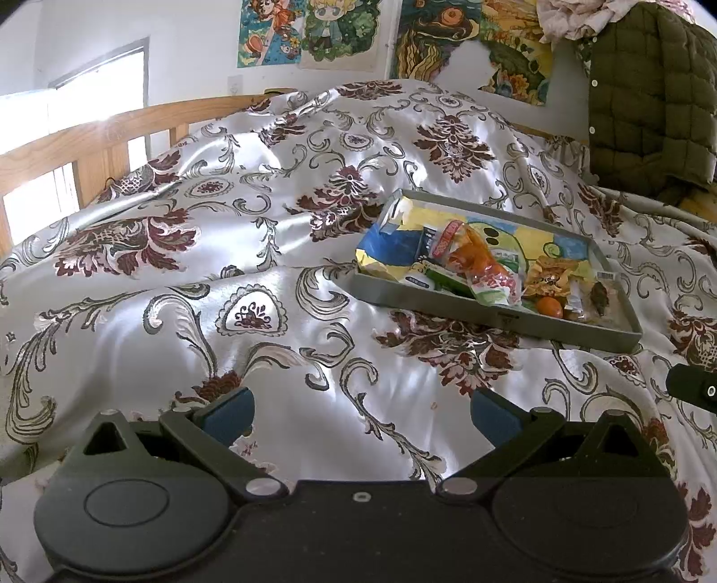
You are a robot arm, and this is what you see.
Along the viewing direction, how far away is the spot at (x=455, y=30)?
77.3 centimeters.
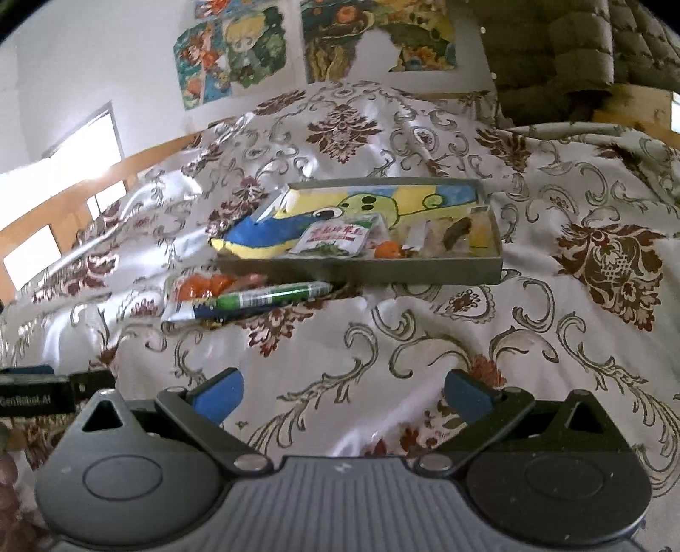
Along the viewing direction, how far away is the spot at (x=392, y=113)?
61.1 centimeters.
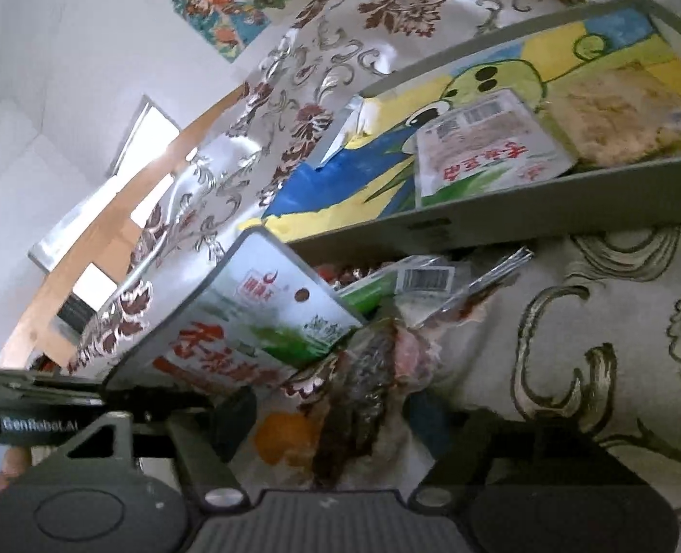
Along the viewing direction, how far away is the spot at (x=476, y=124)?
23.6 centimeters.
